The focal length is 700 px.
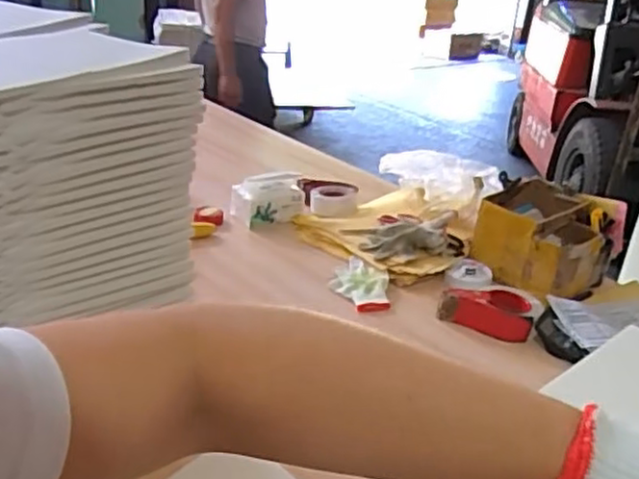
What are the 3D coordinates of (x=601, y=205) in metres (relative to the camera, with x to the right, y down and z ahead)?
(0.560, -0.068, 1.398)

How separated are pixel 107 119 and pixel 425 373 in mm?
533

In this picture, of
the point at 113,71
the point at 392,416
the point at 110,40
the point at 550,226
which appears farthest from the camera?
the point at 550,226

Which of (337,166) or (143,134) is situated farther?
(337,166)

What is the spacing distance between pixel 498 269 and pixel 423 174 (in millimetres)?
364

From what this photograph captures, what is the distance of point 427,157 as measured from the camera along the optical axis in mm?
1679

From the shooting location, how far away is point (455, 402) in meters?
0.308

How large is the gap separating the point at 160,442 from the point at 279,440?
57 mm

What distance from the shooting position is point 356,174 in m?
1.835

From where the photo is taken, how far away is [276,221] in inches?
60.11

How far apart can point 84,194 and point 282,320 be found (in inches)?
18.84

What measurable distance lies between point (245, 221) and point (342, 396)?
1206 mm

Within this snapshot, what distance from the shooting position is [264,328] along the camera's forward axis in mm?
344

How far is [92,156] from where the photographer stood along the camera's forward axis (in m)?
0.742

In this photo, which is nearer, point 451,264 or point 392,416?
point 392,416

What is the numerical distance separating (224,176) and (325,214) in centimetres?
41.4

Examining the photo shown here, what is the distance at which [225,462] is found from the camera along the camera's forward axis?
80.4cm

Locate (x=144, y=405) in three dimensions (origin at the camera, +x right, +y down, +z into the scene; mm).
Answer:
(-80, 76, 317)

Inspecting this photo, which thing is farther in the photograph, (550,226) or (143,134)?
(550,226)

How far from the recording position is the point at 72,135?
711mm

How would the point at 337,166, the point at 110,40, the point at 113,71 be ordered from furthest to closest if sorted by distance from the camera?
the point at 337,166
the point at 110,40
the point at 113,71

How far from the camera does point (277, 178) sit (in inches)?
60.39

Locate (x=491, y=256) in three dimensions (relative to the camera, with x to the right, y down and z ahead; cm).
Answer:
(34.1, 3.4, 139.2)
